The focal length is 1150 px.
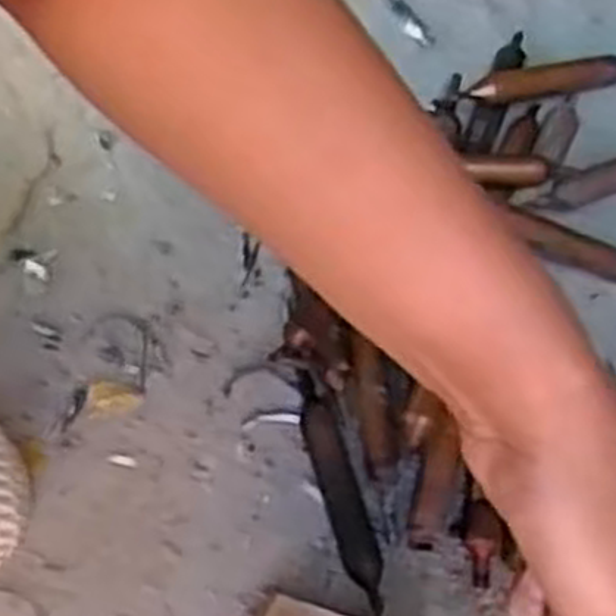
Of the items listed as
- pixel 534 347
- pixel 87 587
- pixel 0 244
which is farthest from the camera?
pixel 0 244

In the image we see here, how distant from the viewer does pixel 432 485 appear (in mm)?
581

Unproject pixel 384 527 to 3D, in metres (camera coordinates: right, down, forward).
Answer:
(0.037, 0.108, 0.577)

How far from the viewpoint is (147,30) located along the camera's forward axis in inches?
12.37

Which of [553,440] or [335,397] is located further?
[335,397]

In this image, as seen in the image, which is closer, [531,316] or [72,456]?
[531,316]

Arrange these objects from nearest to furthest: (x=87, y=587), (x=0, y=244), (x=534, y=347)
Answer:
1. (x=534, y=347)
2. (x=87, y=587)
3. (x=0, y=244)

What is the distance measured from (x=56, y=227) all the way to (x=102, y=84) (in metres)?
0.32

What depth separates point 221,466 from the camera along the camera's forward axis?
594mm

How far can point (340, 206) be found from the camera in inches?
12.87

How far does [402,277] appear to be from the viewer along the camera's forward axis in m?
0.33

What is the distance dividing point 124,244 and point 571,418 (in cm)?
37.0

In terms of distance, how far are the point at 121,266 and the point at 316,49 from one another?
339mm

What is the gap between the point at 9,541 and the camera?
1.776 feet

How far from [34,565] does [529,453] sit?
0.32 m

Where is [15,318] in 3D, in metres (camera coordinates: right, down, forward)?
(-0.160, 0.006, 0.621)

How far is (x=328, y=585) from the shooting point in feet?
1.86

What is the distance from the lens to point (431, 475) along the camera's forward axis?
0.58 metres

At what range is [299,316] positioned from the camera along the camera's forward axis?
1.941ft

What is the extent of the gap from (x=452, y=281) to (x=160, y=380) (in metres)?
0.32

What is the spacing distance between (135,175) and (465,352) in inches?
14.79

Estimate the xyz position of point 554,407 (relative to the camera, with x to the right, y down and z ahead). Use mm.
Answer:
(68, 28, 325)
